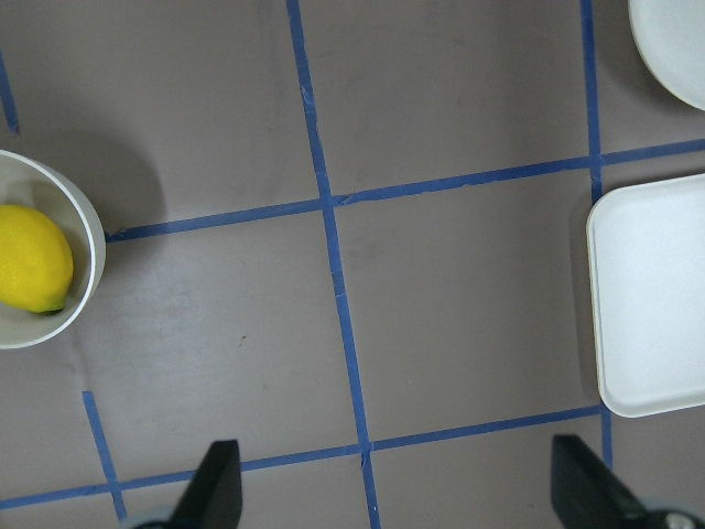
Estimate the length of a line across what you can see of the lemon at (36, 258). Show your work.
Actual span ≈ 8.2 cm
Opposite edges: (36, 211), (36, 312)
Span in the image = 312 − 211 = 101 px
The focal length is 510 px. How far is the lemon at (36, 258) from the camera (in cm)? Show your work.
Distance from the camera = focal length × actual span / span in the image = 510 × 8.2 / 101 = 41.4 cm
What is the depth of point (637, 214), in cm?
45.5
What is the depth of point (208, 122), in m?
0.426
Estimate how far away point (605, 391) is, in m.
0.487
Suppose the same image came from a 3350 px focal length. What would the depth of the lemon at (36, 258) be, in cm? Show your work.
Distance from the camera = focal length × actual span / span in the image = 3350 × 8.2 / 101 = 272.0 cm
